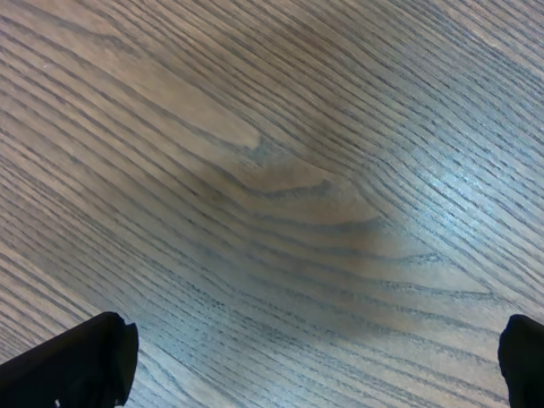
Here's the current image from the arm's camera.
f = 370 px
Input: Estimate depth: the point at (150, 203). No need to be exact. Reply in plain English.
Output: The distance between the lens and the point at (150, 203) is 19 cm.
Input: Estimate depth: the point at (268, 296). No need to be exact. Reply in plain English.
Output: The distance between the lens and the point at (268, 296) is 18 cm.
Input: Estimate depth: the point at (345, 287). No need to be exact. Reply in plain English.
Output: The distance between the lens and the point at (345, 287) is 18 cm.
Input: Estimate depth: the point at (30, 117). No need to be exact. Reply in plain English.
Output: The distance between the lens and the point at (30, 117) is 19 cm.
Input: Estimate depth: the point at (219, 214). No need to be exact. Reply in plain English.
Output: The distance between the lens and the point at (219, 214) is 18 cm.
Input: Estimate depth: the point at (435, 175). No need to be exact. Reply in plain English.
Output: The distance between the lens and the point at (435, 175) is 17 cm.
